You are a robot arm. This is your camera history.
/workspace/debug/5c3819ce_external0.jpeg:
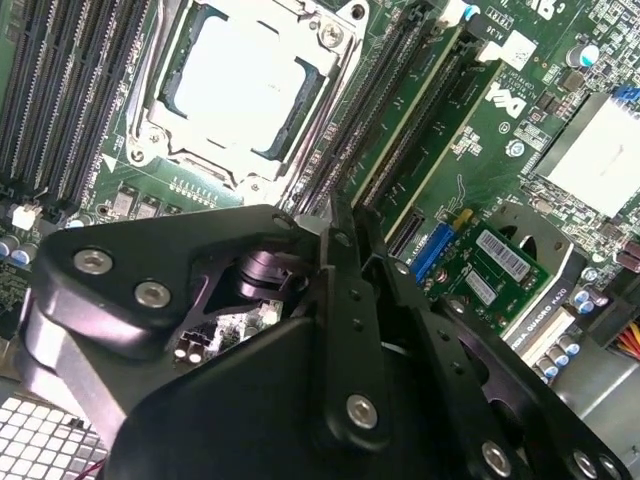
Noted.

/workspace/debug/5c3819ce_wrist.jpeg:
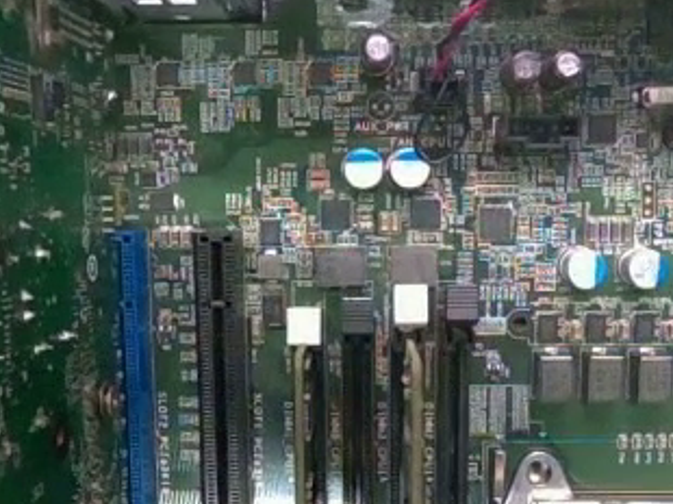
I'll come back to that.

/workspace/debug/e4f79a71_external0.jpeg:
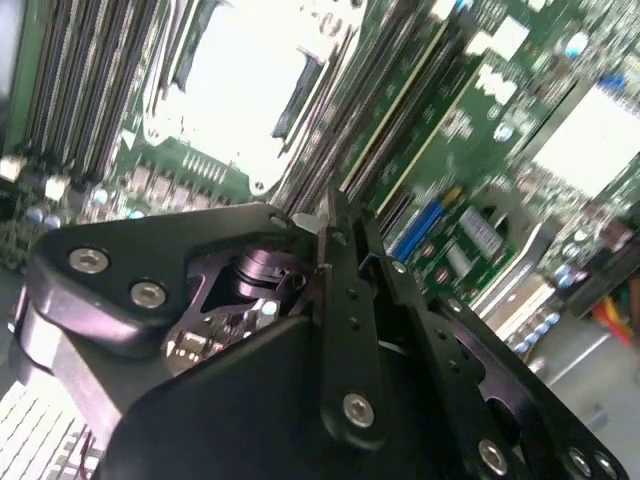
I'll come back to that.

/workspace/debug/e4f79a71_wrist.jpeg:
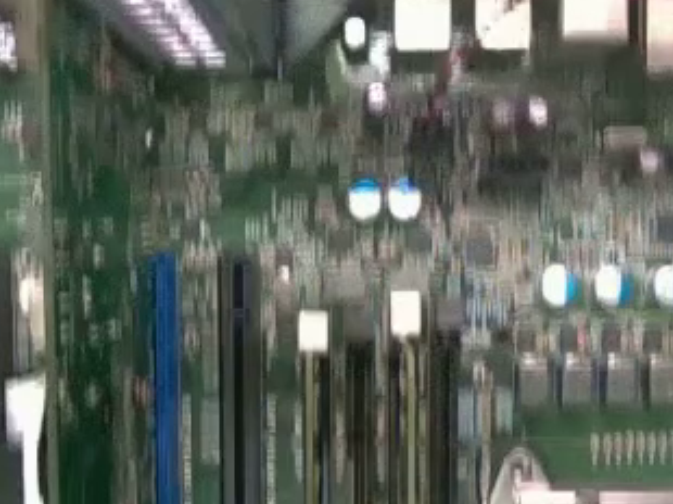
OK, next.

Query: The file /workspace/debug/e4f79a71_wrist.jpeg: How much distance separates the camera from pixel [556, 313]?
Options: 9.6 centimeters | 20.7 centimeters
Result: 20.7 centimeters
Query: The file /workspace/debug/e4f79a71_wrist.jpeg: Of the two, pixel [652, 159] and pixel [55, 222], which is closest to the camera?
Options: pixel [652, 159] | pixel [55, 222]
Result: pixel [55, 222]
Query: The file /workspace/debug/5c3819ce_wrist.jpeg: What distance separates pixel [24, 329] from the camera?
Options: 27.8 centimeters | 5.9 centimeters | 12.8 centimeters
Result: 12.8 centimeters
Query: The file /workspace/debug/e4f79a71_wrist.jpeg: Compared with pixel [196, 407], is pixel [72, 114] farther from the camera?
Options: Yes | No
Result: No
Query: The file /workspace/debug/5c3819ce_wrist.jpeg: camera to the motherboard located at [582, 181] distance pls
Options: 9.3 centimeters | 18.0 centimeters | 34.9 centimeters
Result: 18.0 centimeters
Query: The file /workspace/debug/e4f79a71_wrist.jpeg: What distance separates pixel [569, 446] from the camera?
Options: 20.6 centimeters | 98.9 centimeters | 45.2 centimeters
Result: 20.6 centimeters
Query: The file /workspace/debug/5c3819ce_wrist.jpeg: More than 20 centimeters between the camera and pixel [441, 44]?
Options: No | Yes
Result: No
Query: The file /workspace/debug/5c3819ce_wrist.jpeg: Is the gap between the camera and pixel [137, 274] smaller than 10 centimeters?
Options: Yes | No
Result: No
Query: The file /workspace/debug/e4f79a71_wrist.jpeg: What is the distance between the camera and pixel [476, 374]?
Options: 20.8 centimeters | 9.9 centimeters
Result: 20.8 centimeters
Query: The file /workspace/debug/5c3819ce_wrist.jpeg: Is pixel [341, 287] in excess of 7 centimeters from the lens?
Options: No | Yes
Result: Yes
